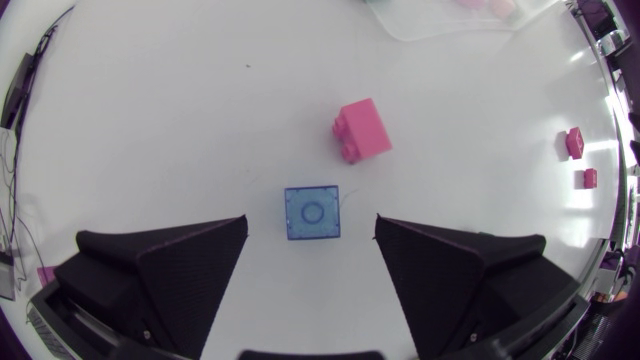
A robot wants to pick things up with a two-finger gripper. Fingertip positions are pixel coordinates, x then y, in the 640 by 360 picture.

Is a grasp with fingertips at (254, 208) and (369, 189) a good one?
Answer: Yes

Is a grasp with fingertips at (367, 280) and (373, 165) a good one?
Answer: No

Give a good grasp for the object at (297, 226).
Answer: [[270, 212], [354, 209]]

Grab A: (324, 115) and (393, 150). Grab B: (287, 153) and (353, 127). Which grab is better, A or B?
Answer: A

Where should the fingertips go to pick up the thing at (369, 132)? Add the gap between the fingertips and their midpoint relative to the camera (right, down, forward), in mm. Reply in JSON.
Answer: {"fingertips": [[322, 150], [386, 126]], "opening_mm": 46, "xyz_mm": [29, -16, 143]}

